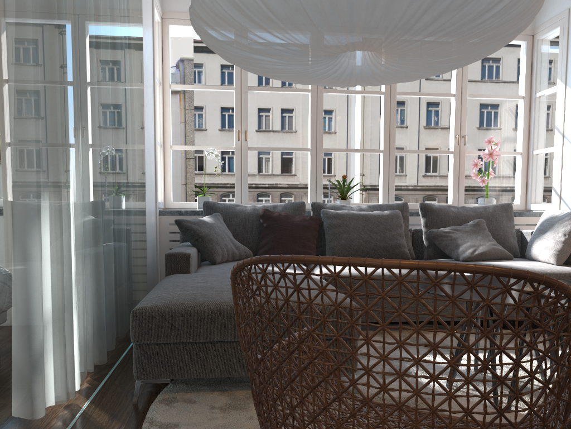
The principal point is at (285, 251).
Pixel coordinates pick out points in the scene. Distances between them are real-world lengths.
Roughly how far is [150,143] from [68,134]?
1941 millimetres

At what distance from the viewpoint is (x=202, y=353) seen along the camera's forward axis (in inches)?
80.9

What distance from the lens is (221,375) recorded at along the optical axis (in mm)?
2078

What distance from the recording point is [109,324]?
2.41m

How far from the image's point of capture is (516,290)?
773 mm

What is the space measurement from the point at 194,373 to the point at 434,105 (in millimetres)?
54083

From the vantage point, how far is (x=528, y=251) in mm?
3762

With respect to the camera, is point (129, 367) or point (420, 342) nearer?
point (129, 367)

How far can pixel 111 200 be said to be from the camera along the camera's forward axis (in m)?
2.48

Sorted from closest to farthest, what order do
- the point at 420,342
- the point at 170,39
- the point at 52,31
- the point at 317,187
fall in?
1. the point at 52,31
2. the point at 420,342
3. the point at 317,187
4. the point at 170,39

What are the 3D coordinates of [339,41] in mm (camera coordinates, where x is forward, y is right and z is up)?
(1888, 206, 803)

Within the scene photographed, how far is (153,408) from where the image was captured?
198cm

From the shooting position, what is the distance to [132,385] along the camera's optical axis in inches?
89.1

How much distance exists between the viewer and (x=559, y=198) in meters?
4.32

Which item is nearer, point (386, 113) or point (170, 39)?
point (386, 113)

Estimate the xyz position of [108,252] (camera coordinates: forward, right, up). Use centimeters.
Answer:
(241, -87, -1)

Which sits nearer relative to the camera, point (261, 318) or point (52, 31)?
point (261, 318)

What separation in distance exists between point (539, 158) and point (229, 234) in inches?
1146

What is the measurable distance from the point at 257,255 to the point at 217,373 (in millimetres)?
1668

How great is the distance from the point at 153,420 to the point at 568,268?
290 centimetres

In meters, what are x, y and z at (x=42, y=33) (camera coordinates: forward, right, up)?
(1.57, -0.78, 0.69)

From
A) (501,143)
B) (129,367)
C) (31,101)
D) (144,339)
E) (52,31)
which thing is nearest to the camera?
(31,101)

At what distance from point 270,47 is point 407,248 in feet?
7.70
